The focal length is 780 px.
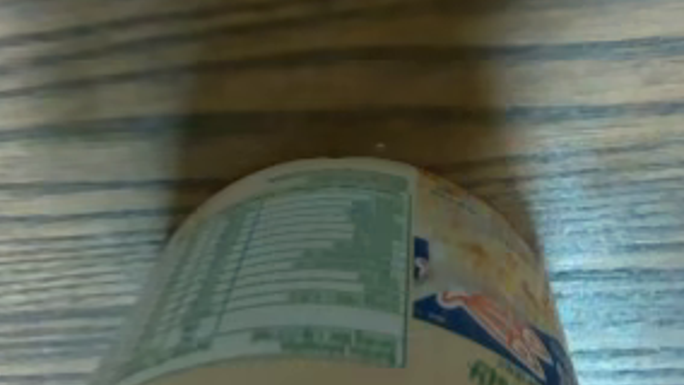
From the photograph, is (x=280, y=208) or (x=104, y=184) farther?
(x=104, y=184)

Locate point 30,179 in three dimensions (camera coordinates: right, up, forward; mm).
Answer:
(-51, 2, 128)

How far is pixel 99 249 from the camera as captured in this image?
0.13 metres

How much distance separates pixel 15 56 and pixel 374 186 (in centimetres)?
5.8

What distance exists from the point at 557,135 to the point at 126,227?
71mm

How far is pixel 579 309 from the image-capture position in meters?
0.13

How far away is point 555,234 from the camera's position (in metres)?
0.12

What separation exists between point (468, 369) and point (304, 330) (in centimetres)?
1.7

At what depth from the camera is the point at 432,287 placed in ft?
0.29

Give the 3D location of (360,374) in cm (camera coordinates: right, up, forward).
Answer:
(0.2, -1.7, 7.3)

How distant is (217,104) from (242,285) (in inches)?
1.59

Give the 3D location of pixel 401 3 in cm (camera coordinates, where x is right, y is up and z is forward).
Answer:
(0.8, 2.7, 10.9)

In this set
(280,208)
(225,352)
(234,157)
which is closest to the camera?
(225,352)

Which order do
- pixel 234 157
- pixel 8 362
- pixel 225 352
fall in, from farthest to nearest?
pixel 8 362 → pixel 234 157 → pixel 225 352

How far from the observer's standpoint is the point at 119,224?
0.13 meters

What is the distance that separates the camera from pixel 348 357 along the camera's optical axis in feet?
0.24

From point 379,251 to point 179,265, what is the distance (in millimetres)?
27

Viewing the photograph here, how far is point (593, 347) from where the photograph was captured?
0.13 meters

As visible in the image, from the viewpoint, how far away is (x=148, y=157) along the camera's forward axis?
4.88 inches

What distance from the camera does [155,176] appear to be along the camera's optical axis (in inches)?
4.94

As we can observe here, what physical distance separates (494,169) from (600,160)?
0.02 m

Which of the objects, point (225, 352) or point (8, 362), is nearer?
point (225, 352)

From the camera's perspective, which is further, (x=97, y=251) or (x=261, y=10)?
(x=97, y=251)
